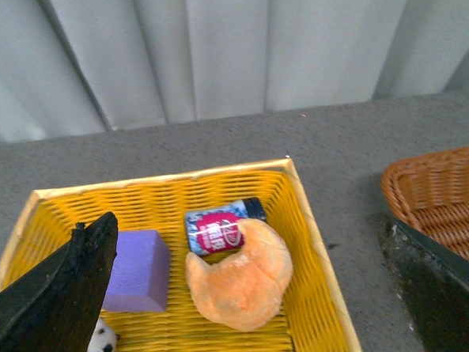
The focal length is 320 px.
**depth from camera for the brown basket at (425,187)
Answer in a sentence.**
That's 33.2 centimetres.

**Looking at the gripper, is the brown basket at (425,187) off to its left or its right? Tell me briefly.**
From what I can see, right.

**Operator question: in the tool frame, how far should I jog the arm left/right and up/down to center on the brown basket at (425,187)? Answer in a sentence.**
It's 21.3 centimetres to the right and 11.8 centimetres down in the gripper's frame.

